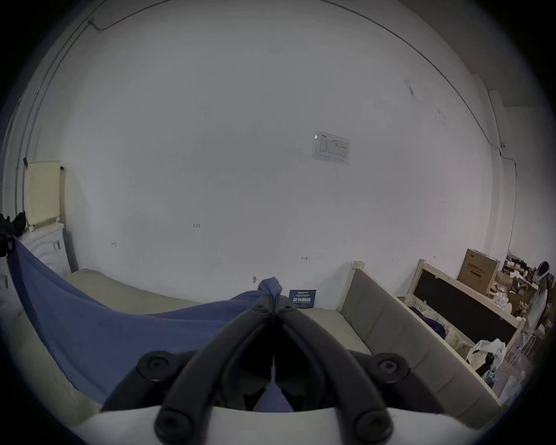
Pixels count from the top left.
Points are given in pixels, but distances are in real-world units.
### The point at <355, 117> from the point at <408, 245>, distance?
Best guess: 40.6 inches.

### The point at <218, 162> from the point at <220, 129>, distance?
Best guess: 6.8 inches.

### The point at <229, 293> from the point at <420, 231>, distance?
Best guess: 60.0 inches.

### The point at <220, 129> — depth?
28.8 inches, roughly.

